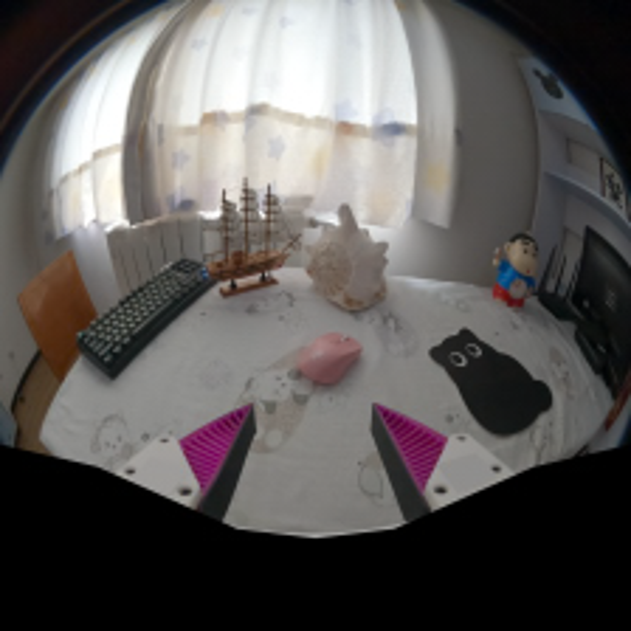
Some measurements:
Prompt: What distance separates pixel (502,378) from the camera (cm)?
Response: Pixel (502,378) sits about 33.7 centimeters away.

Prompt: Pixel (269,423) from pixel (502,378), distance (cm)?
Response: roughly 40.1 centimeters

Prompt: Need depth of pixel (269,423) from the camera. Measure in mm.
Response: About 273 millimeters from the camera.

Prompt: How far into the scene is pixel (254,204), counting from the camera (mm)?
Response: About 423 millimeters from the camera.

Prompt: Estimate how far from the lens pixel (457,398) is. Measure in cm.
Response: It's roughly 31.3 centimeters from the lens.

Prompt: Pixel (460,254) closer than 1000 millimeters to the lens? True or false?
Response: true

